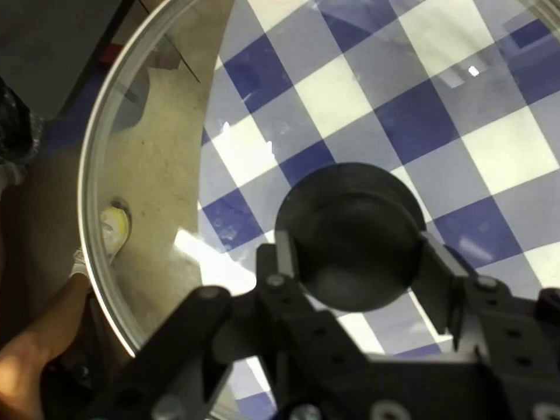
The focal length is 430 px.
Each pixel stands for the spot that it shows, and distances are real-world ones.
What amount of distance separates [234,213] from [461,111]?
0.608 ft

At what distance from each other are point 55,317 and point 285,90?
957mm

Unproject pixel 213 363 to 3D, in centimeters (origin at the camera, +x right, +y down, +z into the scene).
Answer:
(-1.8, 4.1, 11.3)

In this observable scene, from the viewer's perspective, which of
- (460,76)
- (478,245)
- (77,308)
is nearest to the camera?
(460,76)

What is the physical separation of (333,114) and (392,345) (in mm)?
185

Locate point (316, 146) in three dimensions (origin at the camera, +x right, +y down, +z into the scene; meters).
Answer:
(0.027, -0.047, 0.316)

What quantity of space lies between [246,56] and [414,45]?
0.119 m

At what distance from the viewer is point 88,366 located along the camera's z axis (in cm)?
114.6

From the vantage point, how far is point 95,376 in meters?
1.149

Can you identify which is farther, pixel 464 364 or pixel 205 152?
pixel 205 152

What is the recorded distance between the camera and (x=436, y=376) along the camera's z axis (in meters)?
0.093

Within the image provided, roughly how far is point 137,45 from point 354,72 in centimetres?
15.6

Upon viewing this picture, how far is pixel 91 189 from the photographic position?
20.2 cm

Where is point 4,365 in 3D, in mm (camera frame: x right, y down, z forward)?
(-550, 311, 848)

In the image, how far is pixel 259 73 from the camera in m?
0.317

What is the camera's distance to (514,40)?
258 millimetres

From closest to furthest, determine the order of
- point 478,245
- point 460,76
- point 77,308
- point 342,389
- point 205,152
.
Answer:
point 342,389, point 460,76, point 478,245, point 205,152, point 77,308

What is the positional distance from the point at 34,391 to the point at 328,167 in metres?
0.954

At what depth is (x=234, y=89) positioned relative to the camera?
1.074 feet

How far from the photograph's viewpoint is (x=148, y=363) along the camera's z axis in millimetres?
91

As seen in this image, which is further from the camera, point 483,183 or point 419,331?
point 419,331

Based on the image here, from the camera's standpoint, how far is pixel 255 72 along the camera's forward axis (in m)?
0.318

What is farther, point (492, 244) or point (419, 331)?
point (419, 331)
